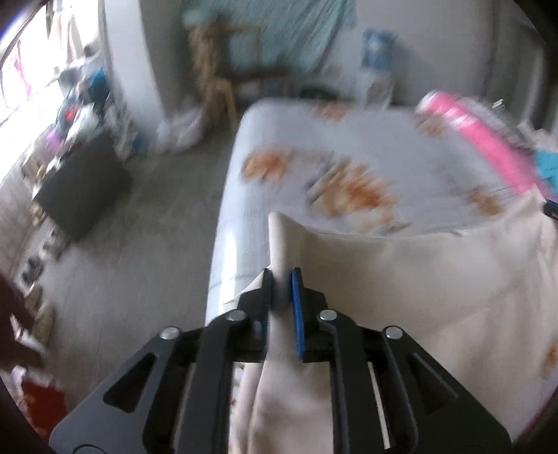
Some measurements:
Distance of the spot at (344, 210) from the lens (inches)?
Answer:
~9.8 in.
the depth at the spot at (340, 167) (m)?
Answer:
~0.302 m.
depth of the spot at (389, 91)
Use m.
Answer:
~1.364 m.
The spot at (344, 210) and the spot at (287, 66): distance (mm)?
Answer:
~1714 mm.
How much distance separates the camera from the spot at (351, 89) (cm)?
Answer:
~155.6 cm.
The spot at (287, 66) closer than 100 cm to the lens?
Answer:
No.
